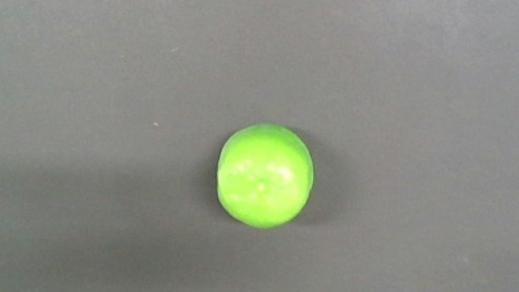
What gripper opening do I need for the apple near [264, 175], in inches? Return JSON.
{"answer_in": 2.9}
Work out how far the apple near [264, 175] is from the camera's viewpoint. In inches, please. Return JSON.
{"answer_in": 15.0}
